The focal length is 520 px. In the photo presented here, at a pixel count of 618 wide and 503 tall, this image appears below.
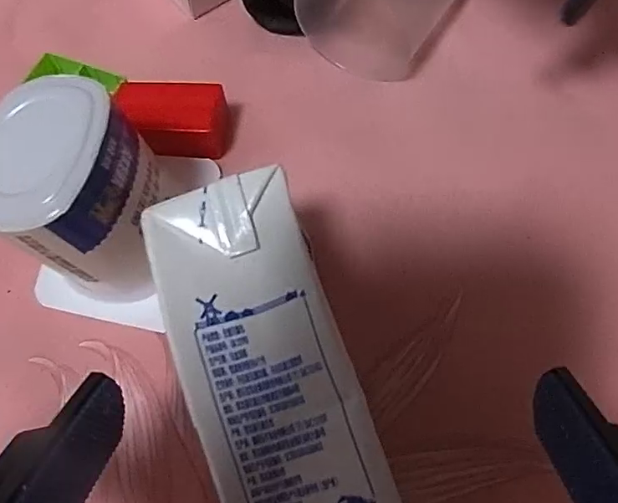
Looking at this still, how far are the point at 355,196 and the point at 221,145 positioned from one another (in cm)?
5.0

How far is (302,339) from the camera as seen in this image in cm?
10.7

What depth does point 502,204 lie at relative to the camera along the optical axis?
0.159 metres

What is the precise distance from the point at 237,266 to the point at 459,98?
11.0cm

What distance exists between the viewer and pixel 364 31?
0.188 m

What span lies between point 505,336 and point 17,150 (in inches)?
5.81

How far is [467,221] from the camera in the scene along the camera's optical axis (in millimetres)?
158

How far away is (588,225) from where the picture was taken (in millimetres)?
154

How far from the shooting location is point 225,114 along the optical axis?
0.174 metres

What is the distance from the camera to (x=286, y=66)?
18.6cm

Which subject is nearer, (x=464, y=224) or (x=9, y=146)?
(x=9, y=146)

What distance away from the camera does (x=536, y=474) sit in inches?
5.18

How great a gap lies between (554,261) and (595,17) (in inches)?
4.71

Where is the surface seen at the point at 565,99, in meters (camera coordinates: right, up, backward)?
(0.097, 0.057, -0.171)

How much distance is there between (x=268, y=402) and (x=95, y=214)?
0.062 m

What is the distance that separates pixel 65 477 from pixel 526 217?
0.149 m

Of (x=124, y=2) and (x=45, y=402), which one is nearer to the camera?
(x=45, y=402)

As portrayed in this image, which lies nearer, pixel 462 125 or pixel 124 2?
pixel 462 125

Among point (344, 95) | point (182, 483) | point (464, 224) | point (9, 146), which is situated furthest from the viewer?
point (344, 95)

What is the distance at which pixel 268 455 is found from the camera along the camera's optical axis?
99mm

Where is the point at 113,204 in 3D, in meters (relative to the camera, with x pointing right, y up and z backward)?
(-0.050, 0.012, -0.123)

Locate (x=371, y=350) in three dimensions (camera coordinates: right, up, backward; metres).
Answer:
(0.018, -0.029, -0.148)

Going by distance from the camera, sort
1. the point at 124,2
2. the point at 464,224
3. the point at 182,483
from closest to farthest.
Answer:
the point at 182,483
the point at 464,224
the point at 124,2
